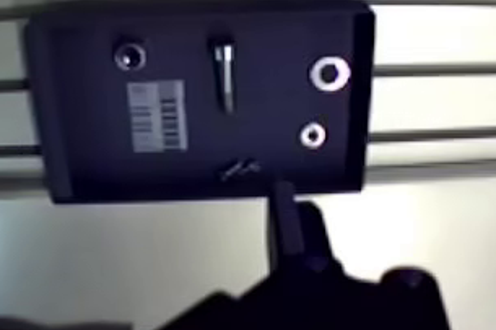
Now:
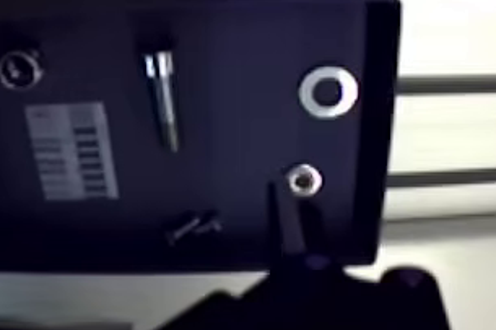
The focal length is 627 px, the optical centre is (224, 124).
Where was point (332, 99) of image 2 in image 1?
[332, 78]
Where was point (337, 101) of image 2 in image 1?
[335, 80]
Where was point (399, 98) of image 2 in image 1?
[375, 80]
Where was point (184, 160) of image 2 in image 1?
[235, 120]
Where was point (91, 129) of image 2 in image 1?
[173, 99]
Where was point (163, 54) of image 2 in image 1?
[227, 46]
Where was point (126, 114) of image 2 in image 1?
[198, 88]
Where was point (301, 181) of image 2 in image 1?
[312, 135]
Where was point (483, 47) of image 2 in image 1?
[433, 45]
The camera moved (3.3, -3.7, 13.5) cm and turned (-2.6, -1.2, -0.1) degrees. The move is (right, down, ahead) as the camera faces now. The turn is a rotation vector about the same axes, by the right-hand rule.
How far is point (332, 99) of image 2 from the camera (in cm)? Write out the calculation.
In image 1: (332, 78)
Lens distortion: small
Corrected for the turn = (332, 78) rotated by (2.6, 1.2, 0.1) degrees = (346, 49)
Disparity in y = 49 - 99 = -50 px
Pixels from centre = 49 - 124 = -75 px
Depth = (focal length * move down - pixels from centre * move ahead) / disparity = (627 * (-3.7) - (-75) * 13.5) / (-50) = (-2319.9 - (-1012.5)) / (-50) = -1307.4 / (-50) = 26.1 cm
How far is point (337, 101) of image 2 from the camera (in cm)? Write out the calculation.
In image 1: (335, 80)
Lens distortion: small
Corrected for the turn = (335, 80) rotated by (2.6, 1.2, 0.1) degrees = (349, 51)
Disparity in y = 51 - 101 = -50 px
Pixels from centre = 51 - 124 = -73 px
Depth = (focal length * move down - pixels from centre * move ahead) / disparity = (627 * (-3.7) - (-73) * 13.5) / (-50) = (-2319.9 - (-985.5)) / (-50) = -1334.4 / (-50) = 26.7 cm
